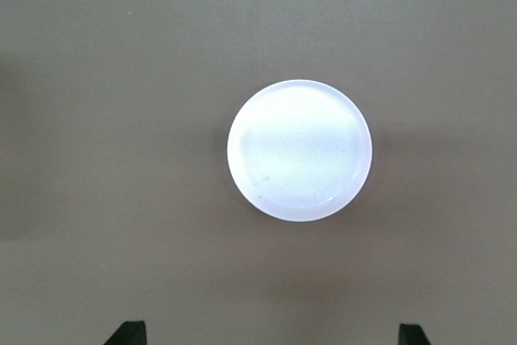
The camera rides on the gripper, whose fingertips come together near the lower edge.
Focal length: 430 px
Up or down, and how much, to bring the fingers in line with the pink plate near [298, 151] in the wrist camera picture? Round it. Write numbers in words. two inches up
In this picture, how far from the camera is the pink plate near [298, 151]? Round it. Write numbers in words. twenty-two inches
